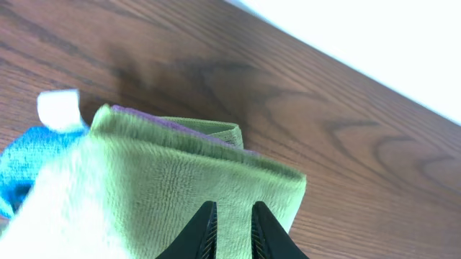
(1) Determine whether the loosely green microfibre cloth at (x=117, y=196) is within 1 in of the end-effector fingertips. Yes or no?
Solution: No
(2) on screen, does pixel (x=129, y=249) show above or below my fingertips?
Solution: Below
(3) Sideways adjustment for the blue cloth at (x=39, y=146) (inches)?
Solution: 4 in left
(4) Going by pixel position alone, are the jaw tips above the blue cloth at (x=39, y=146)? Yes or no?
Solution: No
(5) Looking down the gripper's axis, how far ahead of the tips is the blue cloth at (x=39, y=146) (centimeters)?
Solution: About 5 cm
